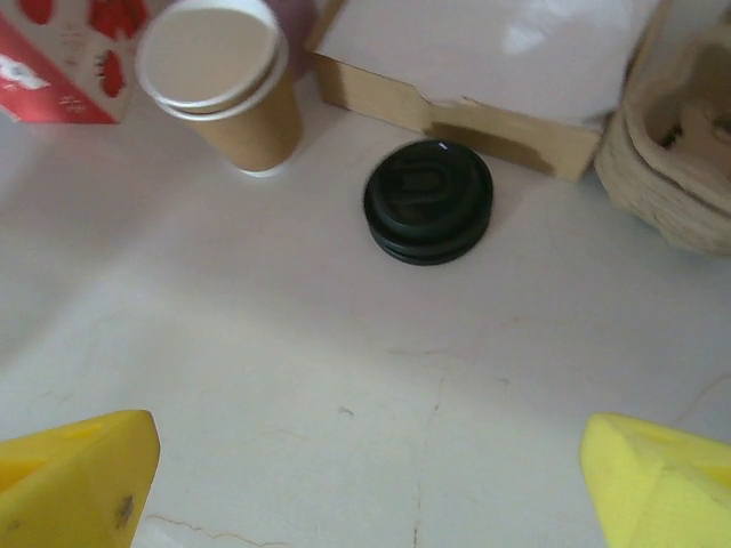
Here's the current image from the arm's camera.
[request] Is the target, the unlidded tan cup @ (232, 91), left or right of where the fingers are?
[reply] Left.
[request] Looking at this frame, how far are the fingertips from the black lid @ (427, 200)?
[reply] 21.7 centimeters.
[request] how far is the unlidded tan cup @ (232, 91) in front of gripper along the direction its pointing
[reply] 20.2 centimeters.
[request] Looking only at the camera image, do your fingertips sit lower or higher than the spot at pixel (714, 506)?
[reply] Higher.
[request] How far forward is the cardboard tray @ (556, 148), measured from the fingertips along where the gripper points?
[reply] 22.5 centimeters.
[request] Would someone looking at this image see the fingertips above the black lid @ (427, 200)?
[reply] No.
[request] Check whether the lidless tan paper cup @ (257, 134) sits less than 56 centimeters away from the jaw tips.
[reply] Yes.
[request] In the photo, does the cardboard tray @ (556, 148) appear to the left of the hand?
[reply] No.
